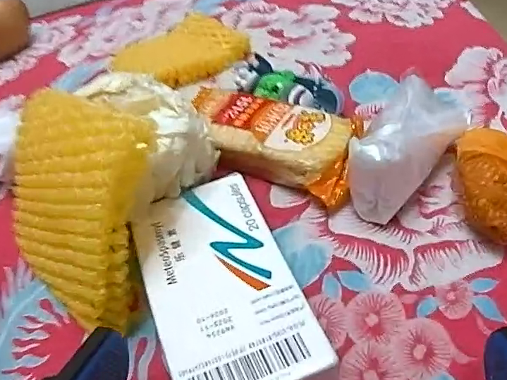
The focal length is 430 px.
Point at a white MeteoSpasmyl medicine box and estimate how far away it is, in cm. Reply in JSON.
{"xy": [245, 345], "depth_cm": 12.6}
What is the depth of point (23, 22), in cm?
33.0
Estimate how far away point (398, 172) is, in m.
0.160
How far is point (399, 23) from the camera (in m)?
0.306
